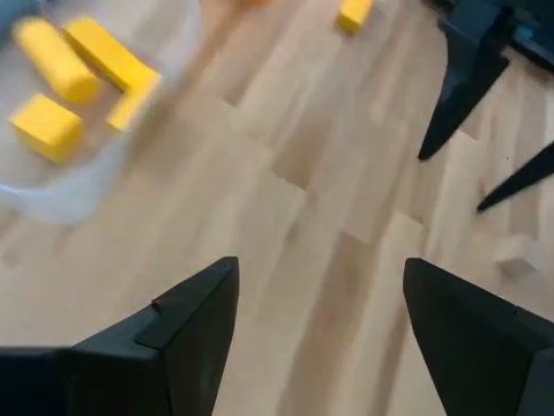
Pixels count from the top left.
The depth at the small plain wood block at (x=519, y=265) is 35 cm.
Of the two, the surface at (x=294, y=73) and the surface at (x=359, y=254), the one nearest the camera is the surface at (x=359, y=254).
The segment joining the small plain wood block at (x=519, y=265) and the surface at (x=359, y=254) has a length of 17 cm.
The distance from the camera to the surface at (x=439, y=38) is 48 cm.
From the viewpoint of this photo, the surface at (x=471, y=50) is 19 cm away.
